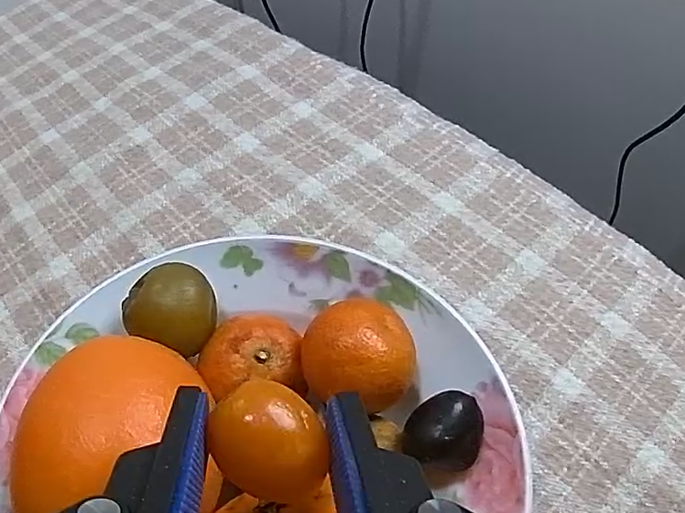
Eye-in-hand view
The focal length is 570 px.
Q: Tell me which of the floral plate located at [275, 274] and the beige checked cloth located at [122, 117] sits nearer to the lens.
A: floral plate
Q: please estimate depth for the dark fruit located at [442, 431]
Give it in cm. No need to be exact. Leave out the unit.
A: 15
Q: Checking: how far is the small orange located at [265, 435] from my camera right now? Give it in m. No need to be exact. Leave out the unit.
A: 0.11
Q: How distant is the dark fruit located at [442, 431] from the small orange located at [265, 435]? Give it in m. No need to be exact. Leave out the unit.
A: 0.07
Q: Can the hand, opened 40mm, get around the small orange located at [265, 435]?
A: yes
